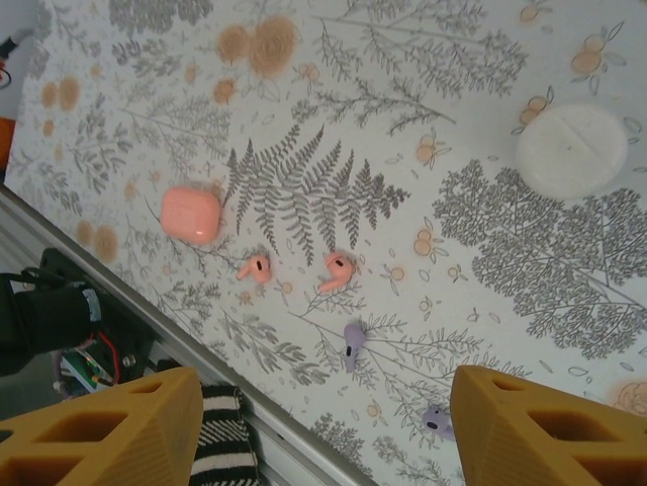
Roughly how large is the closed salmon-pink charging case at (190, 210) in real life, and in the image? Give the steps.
True size: about 4.5 cm
Opposite edges: (186, 241), (194, 188)
Size in pixels = sqrt((194 - 186)^2 + (241 - 188)^2) = 54 px
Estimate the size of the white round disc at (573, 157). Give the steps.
True size: about 4.8 cm
Opposite edges: (561, 104), (582, 197)
Size in pixels = sqrt((582 - 561)^2 + (197 - 104)^2) = 95 px
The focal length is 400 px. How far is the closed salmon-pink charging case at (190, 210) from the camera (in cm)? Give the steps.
Depth = focal length * true size / size in pixels = 400 * 4.5 / 54 = 33.3 cm
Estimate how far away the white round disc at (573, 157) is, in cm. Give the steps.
Depth = focal length * true size / size in pixels = 400 * 4.8 / 95 = 20.2 cm
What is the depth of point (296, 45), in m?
0.299
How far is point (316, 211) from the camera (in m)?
0.293
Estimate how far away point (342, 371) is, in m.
0.285
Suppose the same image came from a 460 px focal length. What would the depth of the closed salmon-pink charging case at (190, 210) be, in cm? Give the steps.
Depth = focal length * true size / size in pixels = 460 * 4.5 / 54 = 38.3 cm
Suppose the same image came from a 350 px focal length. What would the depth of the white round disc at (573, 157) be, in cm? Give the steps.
Depth = focal length * true size / size in pixels = 350 * 4.8 / 95 = 17.7 cm
